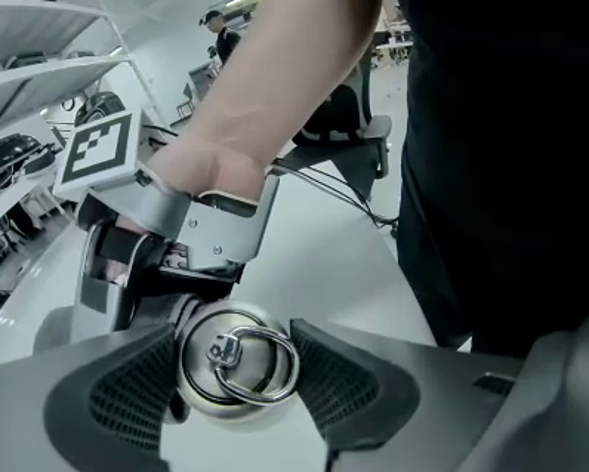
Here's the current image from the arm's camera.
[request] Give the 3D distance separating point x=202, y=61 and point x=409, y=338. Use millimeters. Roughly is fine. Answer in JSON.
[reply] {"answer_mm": 5543}
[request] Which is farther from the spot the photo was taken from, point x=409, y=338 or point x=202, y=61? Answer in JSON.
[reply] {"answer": "point x=202, y=61"}
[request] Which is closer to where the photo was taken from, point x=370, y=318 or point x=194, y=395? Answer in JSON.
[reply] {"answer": "point x=194, y=395"}
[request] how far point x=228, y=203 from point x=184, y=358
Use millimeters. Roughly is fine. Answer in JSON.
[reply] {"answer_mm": 94}
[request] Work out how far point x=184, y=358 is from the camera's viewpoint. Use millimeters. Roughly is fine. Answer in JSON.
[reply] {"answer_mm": 78}
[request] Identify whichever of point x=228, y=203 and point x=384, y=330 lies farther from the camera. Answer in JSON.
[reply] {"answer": "point x=384, y=330"}
